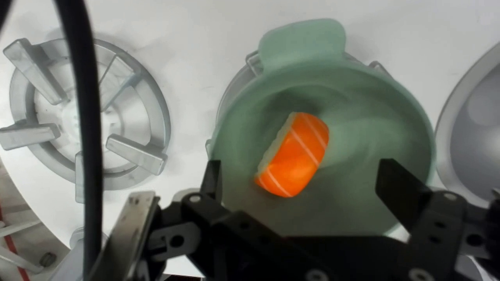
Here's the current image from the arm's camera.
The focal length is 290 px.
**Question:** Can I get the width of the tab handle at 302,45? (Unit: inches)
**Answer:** 0.6 inches

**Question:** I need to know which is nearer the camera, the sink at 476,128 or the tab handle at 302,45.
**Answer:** The tab handle

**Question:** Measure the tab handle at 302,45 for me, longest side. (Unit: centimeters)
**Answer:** 3.8 centimeters

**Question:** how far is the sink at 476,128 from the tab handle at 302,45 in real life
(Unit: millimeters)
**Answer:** 181 millimeters

